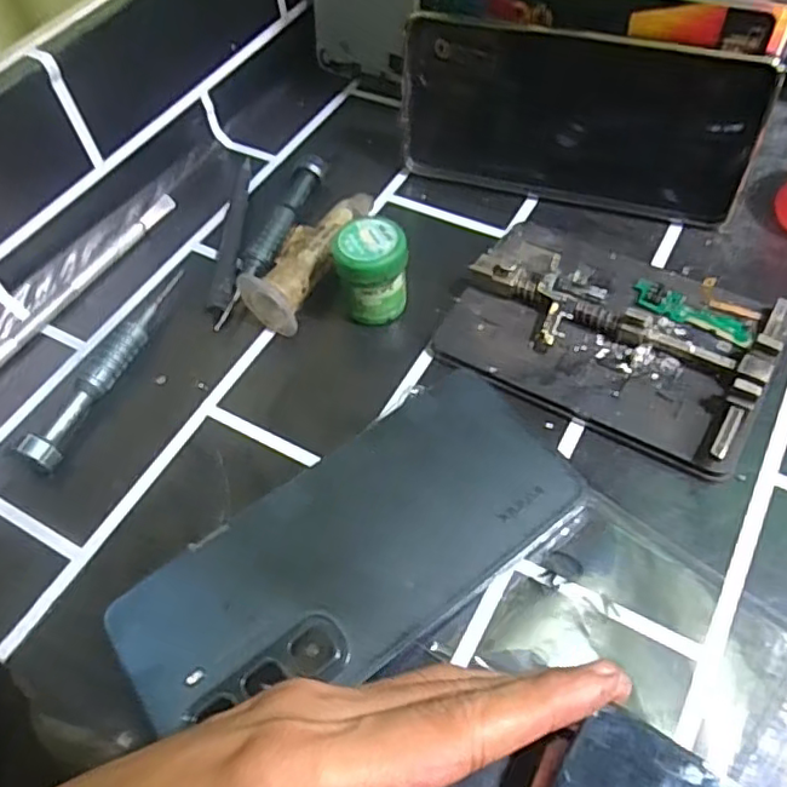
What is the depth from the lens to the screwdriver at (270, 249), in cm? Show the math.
Edges: (319, 158), (214, 330)
Real size parallel to the image plane ≈ 10.0 cm
Size in pixels = √((319 − 214)² + (330 − 158)²) = 202 px
Focal length ≈ 690 px
Depth = focal length × real size / size in pixels = 690 × 10.0 / 202 = 34.2 cm
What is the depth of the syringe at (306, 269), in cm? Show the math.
Edges: (358, 193), (273, 332)
Real size parallel to the image plane ≈ 7.8 cm
Size in pixels = √((358 − 273)² + (332 − 193)²) = 163 px
Depth = focal length × real size / size in pixels = 690 × 7.8 / 163 = 33.0 cm
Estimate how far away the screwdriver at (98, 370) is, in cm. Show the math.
Edges: (183, 270), (25, 459)
Real size parallel to the image plane ≈ 10.8 cm
Size in pixels = √((183 − 25)² + (459 − 270)²) = 246 px
Depth = focal length × real size / size in pixels = 690 × 10.8 / 246 = 30.3 cm
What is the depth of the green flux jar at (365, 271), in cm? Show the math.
Edges: (370, 216), (370, 326)
Real size parallel to the image plane ≈ 4.8 cm
Size in pixels = 326 − 216 = 110 px
Depth = focal length × real size / size in pixels = 690 × 4.8 / 110 = 30.1 cm
